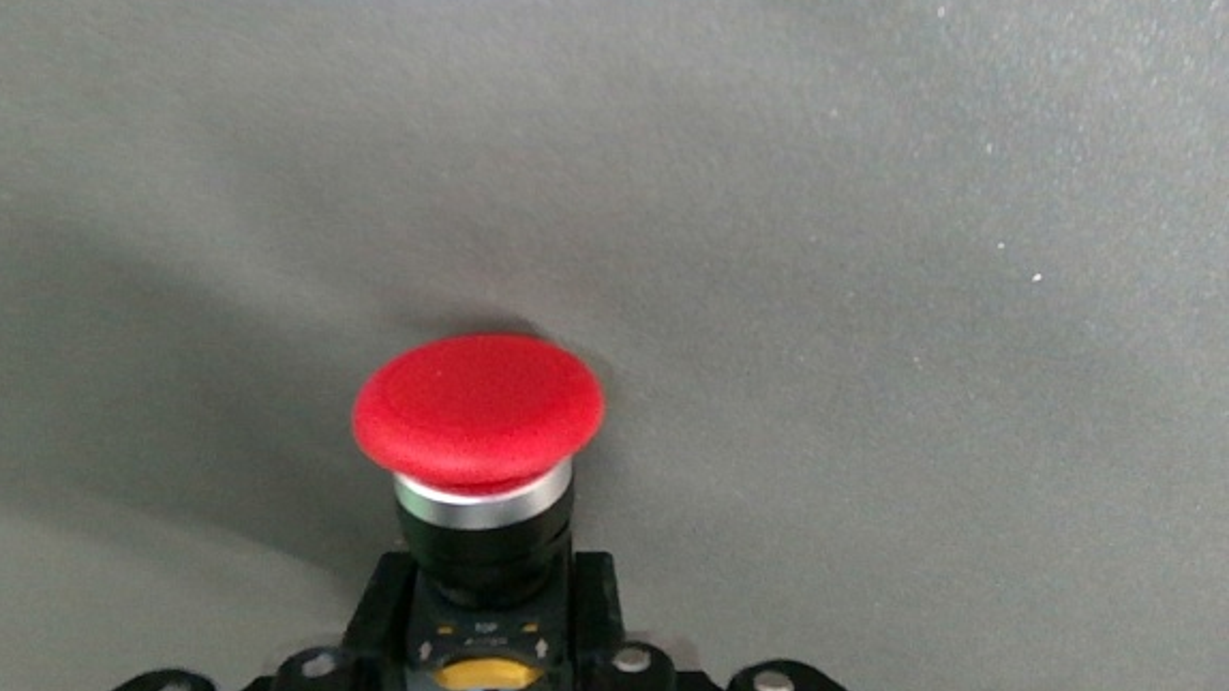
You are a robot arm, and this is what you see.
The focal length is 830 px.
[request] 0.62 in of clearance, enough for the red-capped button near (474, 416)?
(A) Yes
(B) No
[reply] (B) No
